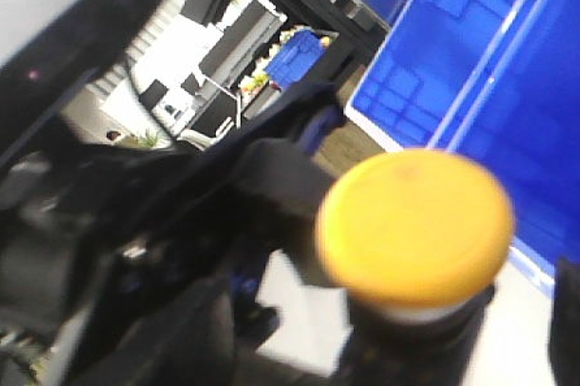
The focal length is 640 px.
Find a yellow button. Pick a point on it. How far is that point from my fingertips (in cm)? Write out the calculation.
Where the fingertips would meet: at (394, 318), depth ≈ 11.7 cm
Yellow button: at (415, 225), depth ≈ 12.3 cm
Forward = object depth - fingertip depth = 12.3 - 11.7 = 0.6 cm
Right of the fingertips ≈ 0.4 cm
Down from the fingertips ≈ -1.6 cm
Straight-line distance = √(forward² + right² + down²) = √(0.6² + 0.4² + (-1.6)²) = 1.8 cm
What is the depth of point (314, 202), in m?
0.175
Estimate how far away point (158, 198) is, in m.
0.176
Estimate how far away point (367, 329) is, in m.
0.153
